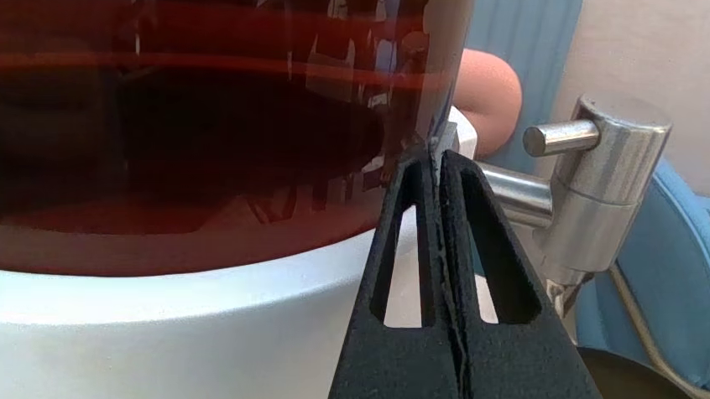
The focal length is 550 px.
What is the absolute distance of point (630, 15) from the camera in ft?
3.24

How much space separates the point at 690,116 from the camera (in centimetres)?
104.9

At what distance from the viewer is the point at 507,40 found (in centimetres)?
103.1

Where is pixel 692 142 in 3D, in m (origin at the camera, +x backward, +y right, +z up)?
(-1.072, 0.688, 0.115)

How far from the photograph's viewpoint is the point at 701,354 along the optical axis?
0.65 meters

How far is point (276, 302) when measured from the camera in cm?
11.5

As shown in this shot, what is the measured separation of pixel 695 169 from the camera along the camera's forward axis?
3.592 ft

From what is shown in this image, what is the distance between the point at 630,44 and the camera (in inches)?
39.77

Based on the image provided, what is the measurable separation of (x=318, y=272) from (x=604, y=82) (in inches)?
42.71

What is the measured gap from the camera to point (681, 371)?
68.9 cm

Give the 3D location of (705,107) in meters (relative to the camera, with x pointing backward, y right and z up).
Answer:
(-1.037, 0.692, 0.182)

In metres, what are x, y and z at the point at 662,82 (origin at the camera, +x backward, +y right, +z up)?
(-1.031, 0.602, 0.229)

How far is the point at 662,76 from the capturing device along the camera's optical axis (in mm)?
1026
